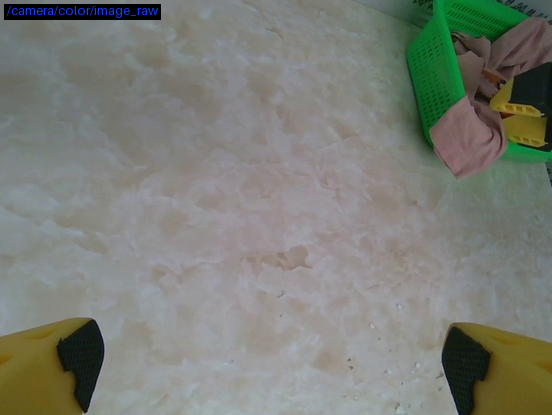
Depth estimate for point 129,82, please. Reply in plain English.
Its depth is about 14.3 in.
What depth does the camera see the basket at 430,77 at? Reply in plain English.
20.4 in.
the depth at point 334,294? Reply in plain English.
Roughly 15.7 in.
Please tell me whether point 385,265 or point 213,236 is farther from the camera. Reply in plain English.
Point 385,265 is further.
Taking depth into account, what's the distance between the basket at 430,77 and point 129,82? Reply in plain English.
It's about 16.5 in.
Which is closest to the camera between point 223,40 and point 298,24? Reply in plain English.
Point 223,40 is the nearer one.
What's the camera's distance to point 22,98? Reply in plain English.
Somewhere near 12.3 in.
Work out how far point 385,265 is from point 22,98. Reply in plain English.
Somewhere around 17.2 in.
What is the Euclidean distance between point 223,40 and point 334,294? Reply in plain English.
Close to 13.4 in.
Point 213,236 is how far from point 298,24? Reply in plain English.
Approximately 13.4 in.
